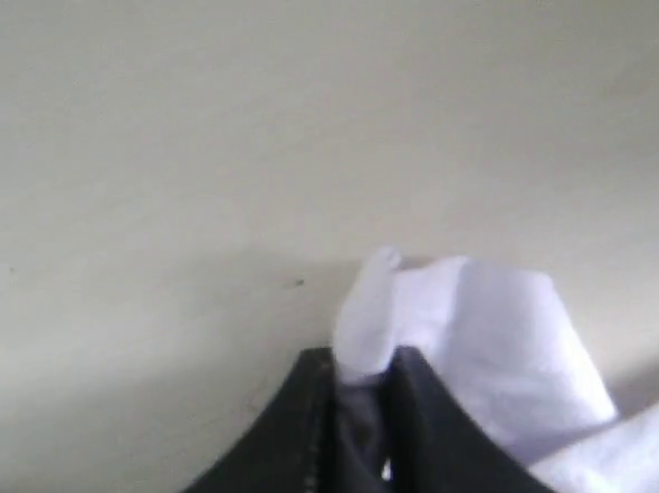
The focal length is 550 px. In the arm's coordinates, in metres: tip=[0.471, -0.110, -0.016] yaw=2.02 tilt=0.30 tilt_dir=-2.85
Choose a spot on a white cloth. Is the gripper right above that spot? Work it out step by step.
White cloth: at (374, 324)
Where the gripper would land: (363, 388)
Gap right in the picture: about 0.003 m
Gap up in the picture: about 0.012 m
Picture right, in the arm's axes = (cos(yaw), sin(yaw)) = (cos(2.02), sin(2.02)) = (-0.434, 0.901)
Picture up, in the arm's axes = (-sin(yaw), cos(yaw)) = (-0.901, -0.434)
Move = gap right * picture right + gap up * picture up = 0.003 * (-0.434, 0.901) + 0.012 * (-0.901, -0.434) = (-0.012, -0.003) m
Goal = tip + move = (0.471, -0.110) + (-0.012, -0.003) = (0.459, -0.113) m
Distance to move = sqrt((-0.012)^2 + (-0.003)^2) = 0.012 m
Lined up (within 0.02 m)? 0.012 < 0.02, so yes
